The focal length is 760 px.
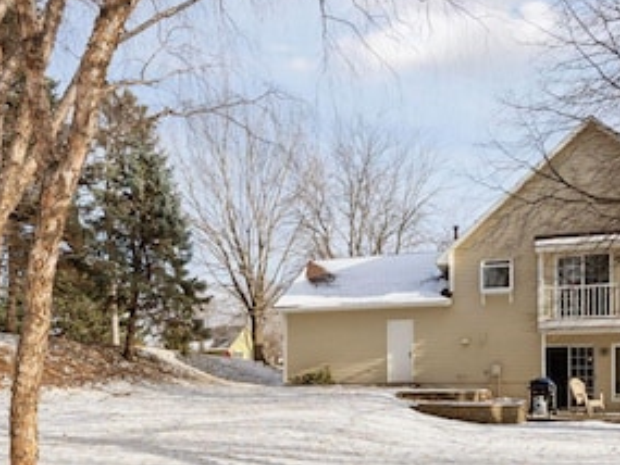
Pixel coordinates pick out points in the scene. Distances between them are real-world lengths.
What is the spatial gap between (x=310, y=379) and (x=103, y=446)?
12.9 meters

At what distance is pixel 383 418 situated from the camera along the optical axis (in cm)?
1256

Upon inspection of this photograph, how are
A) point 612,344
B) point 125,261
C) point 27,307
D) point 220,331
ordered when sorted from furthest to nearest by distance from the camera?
point 220,331 > point 125,261 > point 612,344 > point 27,307

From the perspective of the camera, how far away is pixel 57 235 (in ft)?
17.7

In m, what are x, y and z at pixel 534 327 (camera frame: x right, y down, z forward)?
(6.13, 2.61, 20.61)

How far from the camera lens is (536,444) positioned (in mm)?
10723

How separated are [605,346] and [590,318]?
1.18 m

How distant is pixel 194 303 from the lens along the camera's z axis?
25.6 metres

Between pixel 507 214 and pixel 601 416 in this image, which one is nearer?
pixel 601 416

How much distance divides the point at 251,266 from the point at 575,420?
1959cm

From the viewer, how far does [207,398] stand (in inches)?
720

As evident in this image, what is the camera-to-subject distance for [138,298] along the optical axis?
24434 mm

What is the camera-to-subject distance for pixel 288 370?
23606 millimetres

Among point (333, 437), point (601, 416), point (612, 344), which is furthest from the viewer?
point (612, 344)

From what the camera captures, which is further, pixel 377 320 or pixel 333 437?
pixel 377 320

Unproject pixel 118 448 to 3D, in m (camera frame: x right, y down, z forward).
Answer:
(-2.54, 2.88, 9.97)

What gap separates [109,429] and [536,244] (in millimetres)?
12695

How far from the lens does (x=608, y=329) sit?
19.5 meters

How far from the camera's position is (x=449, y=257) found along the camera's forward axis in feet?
71.8

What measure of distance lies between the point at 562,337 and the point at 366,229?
56.5 feet

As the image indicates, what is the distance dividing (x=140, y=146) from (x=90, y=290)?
15.9ft

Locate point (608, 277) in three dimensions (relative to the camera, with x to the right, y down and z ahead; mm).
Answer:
(7926, 1204, 20070)

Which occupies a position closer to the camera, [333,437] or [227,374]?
[333,437]
